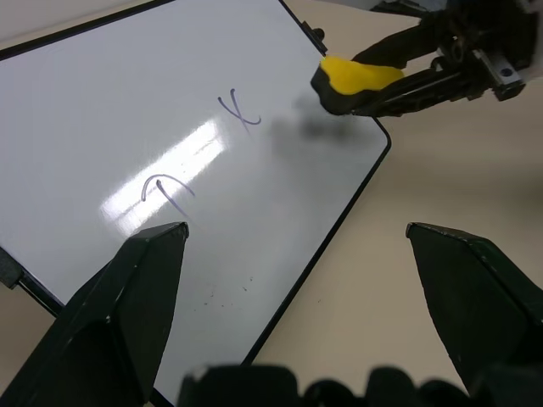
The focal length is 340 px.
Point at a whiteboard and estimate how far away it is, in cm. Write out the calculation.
Position in the image: (112, 109)
Edge pixels: (52, 44), (302, 272)
Size in the image = sqrt((302 - 52)^2 + (272 - 44)^2) = 338 px
Physical size ≈ 19.3 cm
Distance from the camera = focal length * physical size / size in the image = 340 * 19.3 / 338 = 19.4 cm
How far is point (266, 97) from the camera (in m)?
0.249
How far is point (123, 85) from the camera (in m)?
0.191
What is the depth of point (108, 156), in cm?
17.3
